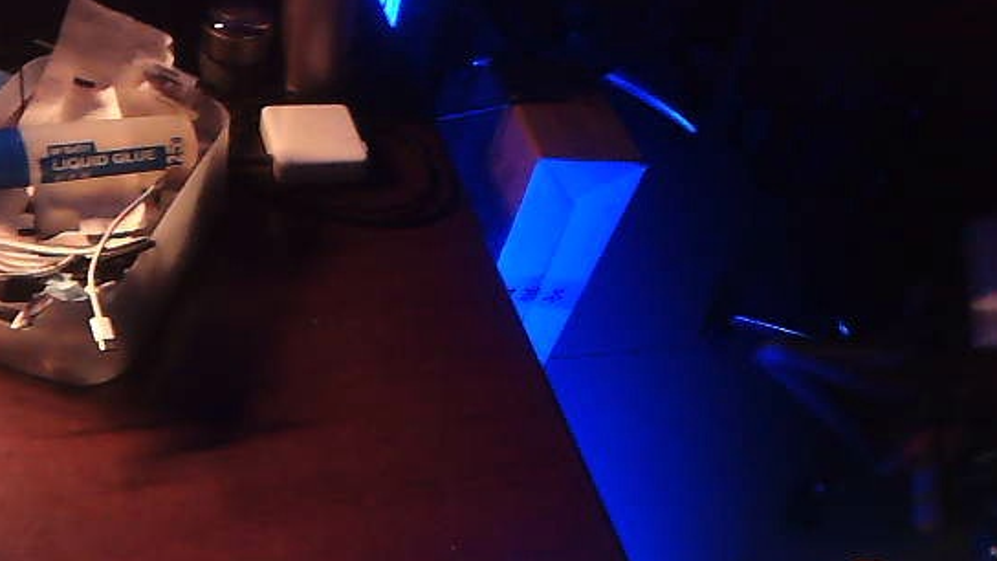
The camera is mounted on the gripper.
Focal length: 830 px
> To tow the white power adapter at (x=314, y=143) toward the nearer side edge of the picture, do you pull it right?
no
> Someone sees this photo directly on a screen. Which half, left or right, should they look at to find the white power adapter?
left
